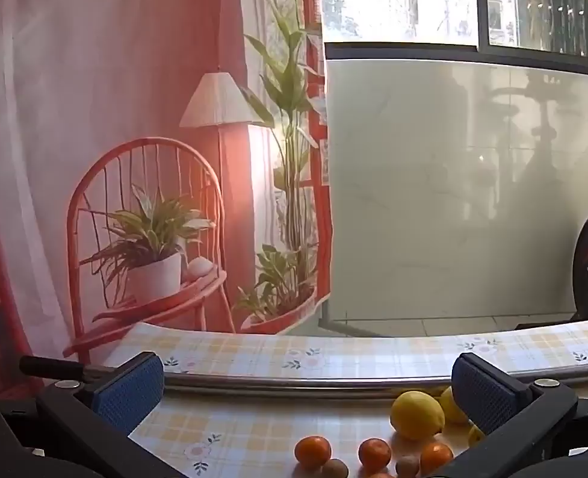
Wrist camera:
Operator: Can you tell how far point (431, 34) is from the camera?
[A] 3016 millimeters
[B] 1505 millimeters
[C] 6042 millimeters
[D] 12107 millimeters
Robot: B
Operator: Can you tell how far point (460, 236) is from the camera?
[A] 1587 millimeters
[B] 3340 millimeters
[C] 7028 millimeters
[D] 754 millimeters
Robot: A
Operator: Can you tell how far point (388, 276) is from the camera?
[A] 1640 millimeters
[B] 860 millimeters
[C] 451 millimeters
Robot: A
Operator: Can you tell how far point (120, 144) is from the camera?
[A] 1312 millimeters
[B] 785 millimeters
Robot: B
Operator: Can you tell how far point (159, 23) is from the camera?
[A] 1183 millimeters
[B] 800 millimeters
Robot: B
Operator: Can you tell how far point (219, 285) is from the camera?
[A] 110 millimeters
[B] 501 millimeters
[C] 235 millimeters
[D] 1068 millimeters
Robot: D
